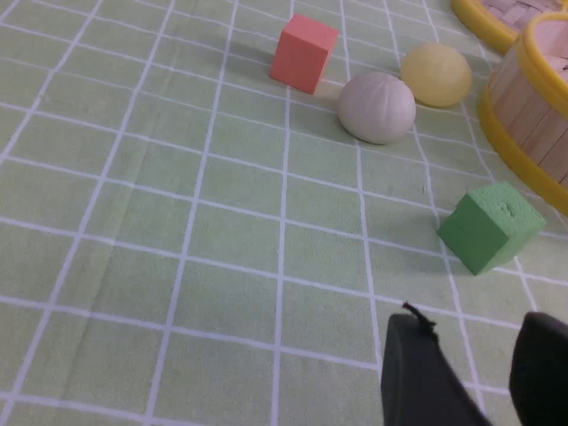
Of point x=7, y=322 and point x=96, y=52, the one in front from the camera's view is point x=7, y=322.
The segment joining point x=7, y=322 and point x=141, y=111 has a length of 15.4 cm.
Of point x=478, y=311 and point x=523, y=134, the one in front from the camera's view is point x=478, y=311.
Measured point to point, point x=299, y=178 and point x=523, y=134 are 17.3 cm apart.
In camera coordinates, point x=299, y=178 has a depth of 31.7 cm.
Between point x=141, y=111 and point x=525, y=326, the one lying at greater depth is point x=141, y=111.
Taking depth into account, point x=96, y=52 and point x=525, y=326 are 31.2 cm apart.
